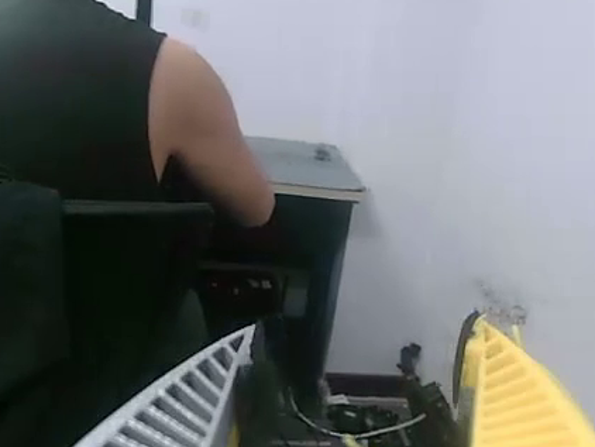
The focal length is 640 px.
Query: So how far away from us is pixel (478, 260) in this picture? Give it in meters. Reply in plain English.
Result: Pixel (478, 260) lies at roughly 1.55 m from the camera.
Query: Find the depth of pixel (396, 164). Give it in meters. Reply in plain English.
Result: The range from the camera to pixel (396, 164) is 1.82 m.
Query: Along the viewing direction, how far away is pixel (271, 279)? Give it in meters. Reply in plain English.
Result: The range from the camera to pixel (271, 279) is 1.81 m.
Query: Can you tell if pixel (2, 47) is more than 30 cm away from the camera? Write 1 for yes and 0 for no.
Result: 1
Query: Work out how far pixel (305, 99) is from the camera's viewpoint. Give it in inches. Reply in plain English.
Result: Pixel (305, 99) sits 72 in from the camera.
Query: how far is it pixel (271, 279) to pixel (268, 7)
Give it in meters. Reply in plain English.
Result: distance from pixel (271, 279) to pixel (268, 7) is roughly 0.75 m
